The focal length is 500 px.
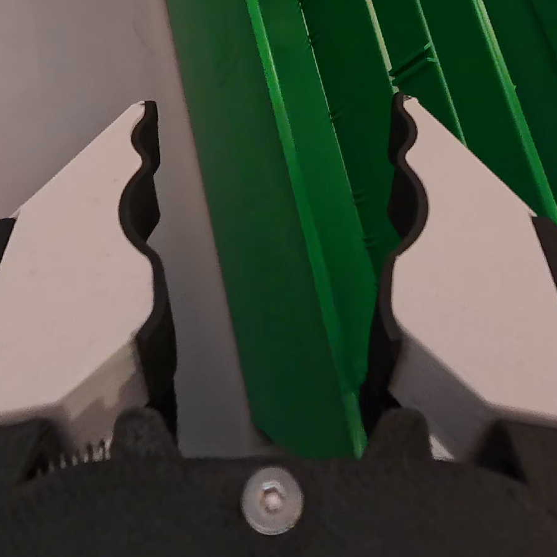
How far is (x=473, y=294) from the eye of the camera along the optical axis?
0.078 metres

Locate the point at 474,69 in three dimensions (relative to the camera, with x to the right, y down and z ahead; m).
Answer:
(0.075, -0.080, 0.178)

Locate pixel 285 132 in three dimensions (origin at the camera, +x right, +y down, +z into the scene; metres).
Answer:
(0.002, -0.041, 0.133)

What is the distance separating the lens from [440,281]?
0.263 ft

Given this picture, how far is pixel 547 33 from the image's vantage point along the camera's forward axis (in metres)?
0.265

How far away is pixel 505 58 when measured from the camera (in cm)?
29.5

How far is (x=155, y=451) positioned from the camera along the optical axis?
63mm

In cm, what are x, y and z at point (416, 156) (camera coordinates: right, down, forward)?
(2.9, -2.7, 10.3)

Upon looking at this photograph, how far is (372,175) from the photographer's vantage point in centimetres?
24.0

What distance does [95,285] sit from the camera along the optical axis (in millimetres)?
79

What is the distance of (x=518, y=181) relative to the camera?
177mm

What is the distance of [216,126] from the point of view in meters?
0.185
